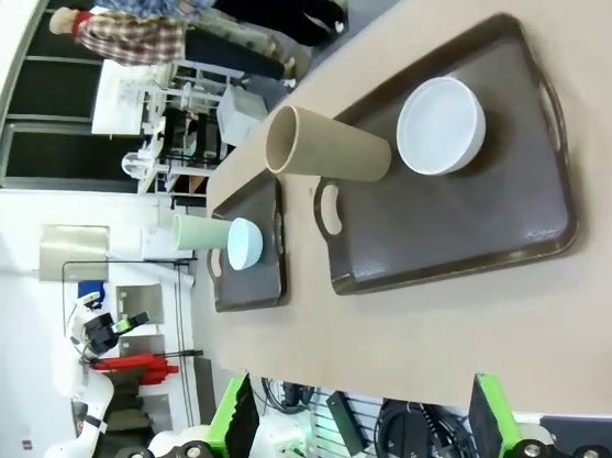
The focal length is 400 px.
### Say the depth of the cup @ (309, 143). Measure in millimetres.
448 millimetres.

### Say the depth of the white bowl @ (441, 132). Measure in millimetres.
469 millimetres.

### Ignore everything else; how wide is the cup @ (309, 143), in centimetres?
7.5 centimetres.

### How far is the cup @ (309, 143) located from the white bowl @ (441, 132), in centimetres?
16.4 centimetres.

